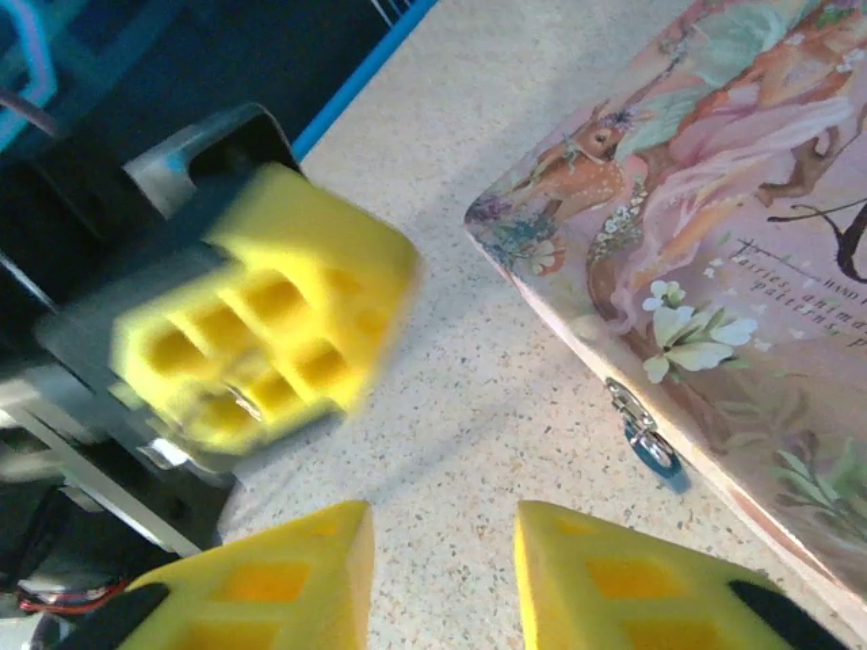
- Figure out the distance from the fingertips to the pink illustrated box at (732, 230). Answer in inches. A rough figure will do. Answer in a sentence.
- The straight-line distance between the gripper tips and the pink illustrated box at (732, 230) is 5 inches.
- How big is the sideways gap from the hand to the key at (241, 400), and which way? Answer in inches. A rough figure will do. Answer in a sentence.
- Measured left/right from the fingertips, the key at (241, 400) sits 2 inches to the left.
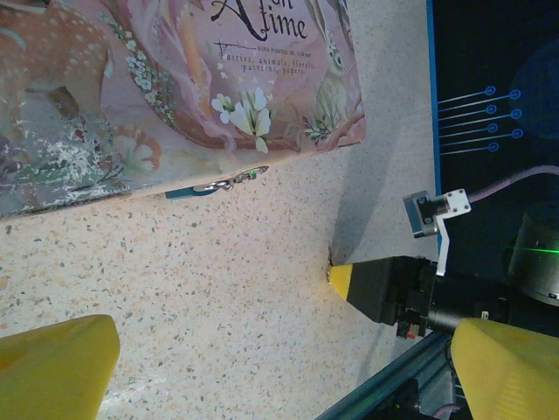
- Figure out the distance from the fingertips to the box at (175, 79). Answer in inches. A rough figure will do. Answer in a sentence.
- The straight-line distance between the gripper tips and the box at (175, 79) is 4 inches.
